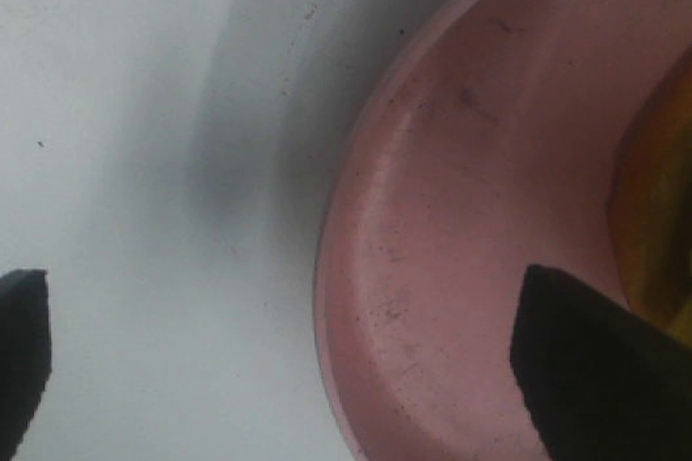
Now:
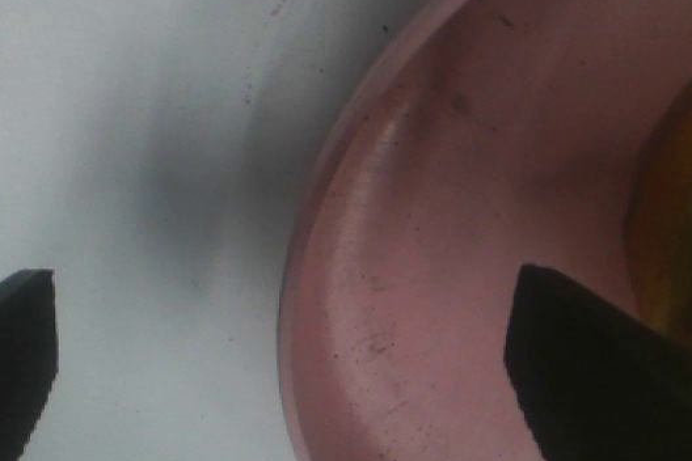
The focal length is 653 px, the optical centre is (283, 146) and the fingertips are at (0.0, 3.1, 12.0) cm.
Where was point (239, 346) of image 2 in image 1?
[272, 308]
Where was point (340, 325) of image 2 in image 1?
[361, 291]
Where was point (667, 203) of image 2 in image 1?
[643, 184]
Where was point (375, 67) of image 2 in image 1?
[393, 65]
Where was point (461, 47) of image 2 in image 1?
[467, 48]
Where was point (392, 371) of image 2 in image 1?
[406, 334]
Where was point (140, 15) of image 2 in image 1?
[194, 17]
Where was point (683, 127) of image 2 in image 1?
[657, 119]
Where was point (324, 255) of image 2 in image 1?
[349, 228]
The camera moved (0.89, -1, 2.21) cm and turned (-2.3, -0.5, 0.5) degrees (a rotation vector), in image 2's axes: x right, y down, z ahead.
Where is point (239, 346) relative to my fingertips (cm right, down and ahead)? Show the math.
Match in image 1: (272, 308)
Lens distortion: small
Without the rotation = (272, 308) rotated by (2.3, 0.5, -0.5) degrees = (279, 280)
Shift in y = 280 - 346 = -66 px
Pixels from centre = 280 - 146 = 134 px
Depth = (focal length * move down - pixels from centre * move ahead) / shift = (653 * (-1) - 134 * 2.21) / (-66) = (-653 - 296.14) / (-66) = -949.14 / (-66) = 14.4 cm
Right of the camera = (x - centre x) * depth / focal length = (239 - 283) * 14.4 / 653 = -1.0 cm
Down from the camera = (y - centre y) * depth / focal length = (346 - 146) * 14.4 / 653 = 4.4 cm
Offset = (right, down, depth) - fingertips = (-1.0, 4.4, 14.4) - (0.0, 3.1, 12.0) = (-1.0, 1.3, 2.4) cm
Is that point where the fingertips would close? no
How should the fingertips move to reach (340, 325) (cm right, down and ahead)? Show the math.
Match in image 1: (361, 291)
Lens distortion: small
Without the rotation = (361, 291) rotated by (2.3, 0.5, -0.5) degrees = (367, 263)
Shift in y = 263 - 325 = -62 px
Pixels from centre = 263 - 146 = 117 px
Depth = (focal length * move down - pixels from centre * move ahead) / shift = (653 * (-1) - 117 * 2.21) / (-62) = (-653 - 258.57) / (-62) = -911.57 / (-62) = 14.7 cm
Right of the camera = (x - centre x) * depth / focal length = (340 - 283) * 14.7 / 653 = 1.3 cm
Down from the camera = (y - centre y) * depth / focal length = (325 - 146) * 14.7 / 653 = 4.0 cm
Offset = (right, down, depth) - fingertips = (1.3, 4.0, 14.7) - (0.0, 3.1, 12.0) = (1.3, 0.9, 2.7) cm
Is that point where the fingertips would close? no
